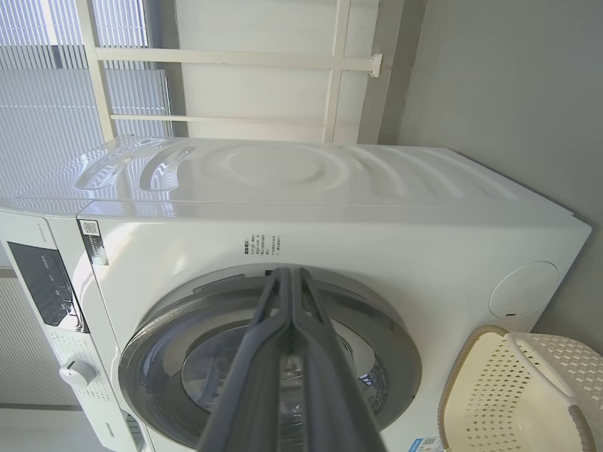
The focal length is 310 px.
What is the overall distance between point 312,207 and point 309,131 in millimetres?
774

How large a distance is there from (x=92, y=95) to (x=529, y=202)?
4.055 feet

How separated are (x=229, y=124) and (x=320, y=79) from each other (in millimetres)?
346

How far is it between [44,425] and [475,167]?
2.51m

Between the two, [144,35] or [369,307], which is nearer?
[369,307]

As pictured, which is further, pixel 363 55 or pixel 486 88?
pixel 363 55

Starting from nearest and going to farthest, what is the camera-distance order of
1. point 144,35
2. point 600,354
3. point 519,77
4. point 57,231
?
point 57,231, point 600,354, point 519,77, point 144,35

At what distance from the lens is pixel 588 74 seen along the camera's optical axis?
421mm

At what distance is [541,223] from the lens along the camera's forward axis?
15.70 inches

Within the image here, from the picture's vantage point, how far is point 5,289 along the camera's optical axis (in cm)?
129.3

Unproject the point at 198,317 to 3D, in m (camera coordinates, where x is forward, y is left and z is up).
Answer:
(0.375, 0.128, -0.116)

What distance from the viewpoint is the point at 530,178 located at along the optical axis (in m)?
0.52

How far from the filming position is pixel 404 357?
0.42 meters

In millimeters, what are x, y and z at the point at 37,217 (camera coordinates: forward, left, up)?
(336, 313, 10)

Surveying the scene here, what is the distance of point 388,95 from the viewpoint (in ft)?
3.06

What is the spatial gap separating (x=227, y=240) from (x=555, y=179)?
49.5 centimetres

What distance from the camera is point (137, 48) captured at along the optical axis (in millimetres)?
883

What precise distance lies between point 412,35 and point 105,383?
3.589ft

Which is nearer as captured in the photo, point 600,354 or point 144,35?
point 600,354

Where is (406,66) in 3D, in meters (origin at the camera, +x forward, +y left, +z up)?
(0.898, -0.307, 0.465)

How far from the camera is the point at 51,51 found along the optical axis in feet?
2.98

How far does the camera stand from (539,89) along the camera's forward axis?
501mm

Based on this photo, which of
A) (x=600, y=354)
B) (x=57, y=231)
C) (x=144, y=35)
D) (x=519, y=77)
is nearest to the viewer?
(x=57, y=231)
